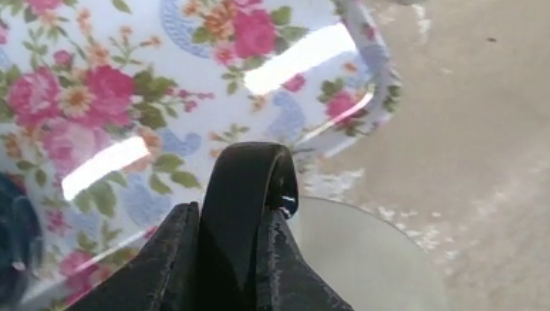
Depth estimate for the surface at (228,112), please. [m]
It's 0.320m away.
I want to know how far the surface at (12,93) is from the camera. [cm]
I'd say 30.6cm.
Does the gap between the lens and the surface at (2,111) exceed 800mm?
no
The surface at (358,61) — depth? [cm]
Somewhere near 32.3cm.
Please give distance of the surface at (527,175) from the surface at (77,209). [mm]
246mm
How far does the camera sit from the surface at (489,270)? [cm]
It's about 35.0cm away.
